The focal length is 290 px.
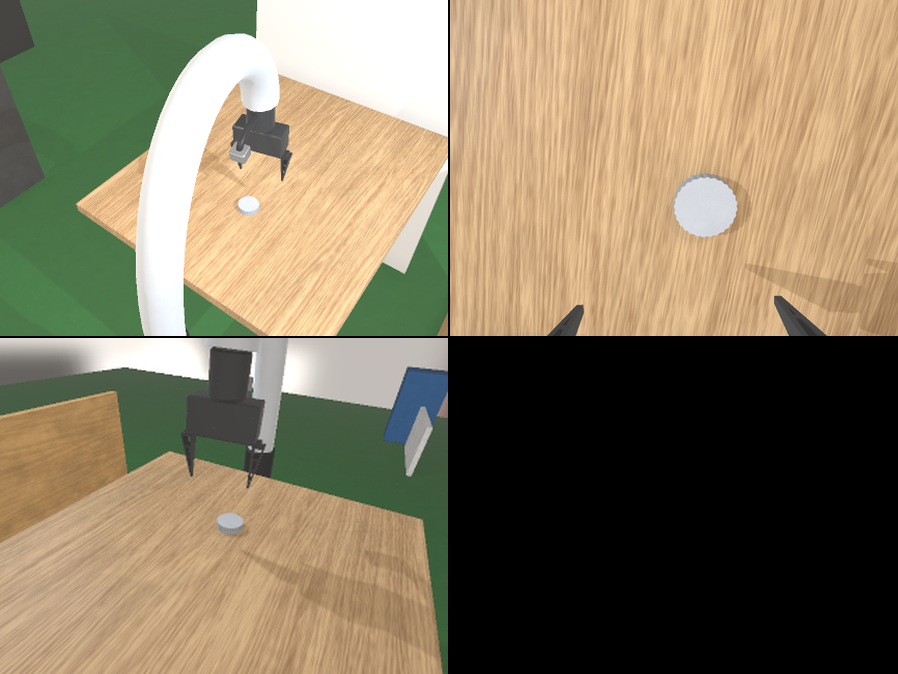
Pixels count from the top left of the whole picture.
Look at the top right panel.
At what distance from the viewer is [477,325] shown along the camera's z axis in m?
0.279

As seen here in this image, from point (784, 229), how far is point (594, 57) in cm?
21.2

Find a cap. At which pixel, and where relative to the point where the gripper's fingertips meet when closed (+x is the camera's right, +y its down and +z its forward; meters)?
(705, 205), offset (0.023, -0.040, 0.084)

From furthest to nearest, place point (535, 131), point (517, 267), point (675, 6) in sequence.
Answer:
point (517, 267) > point (535, 131) > point (675, 6)

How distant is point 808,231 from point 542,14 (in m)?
0.279

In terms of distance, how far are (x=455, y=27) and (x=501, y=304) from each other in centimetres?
24.3

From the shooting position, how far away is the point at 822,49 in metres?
0.221

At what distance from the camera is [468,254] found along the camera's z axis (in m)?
0.264

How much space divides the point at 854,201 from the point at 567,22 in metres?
0.274

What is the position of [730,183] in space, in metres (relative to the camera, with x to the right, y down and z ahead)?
(0.048, 0.013, 0.244)

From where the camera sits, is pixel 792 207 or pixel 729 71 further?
pixel 792 207

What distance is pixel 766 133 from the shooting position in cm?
23.5

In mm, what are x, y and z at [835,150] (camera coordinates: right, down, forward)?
(132, -15, 237)

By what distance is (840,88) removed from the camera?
0.226m

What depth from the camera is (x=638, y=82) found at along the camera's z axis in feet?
0.751

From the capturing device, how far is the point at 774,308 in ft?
0.880

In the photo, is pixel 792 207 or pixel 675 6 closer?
pixel 675 6

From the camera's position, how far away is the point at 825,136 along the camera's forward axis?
23.4 cm
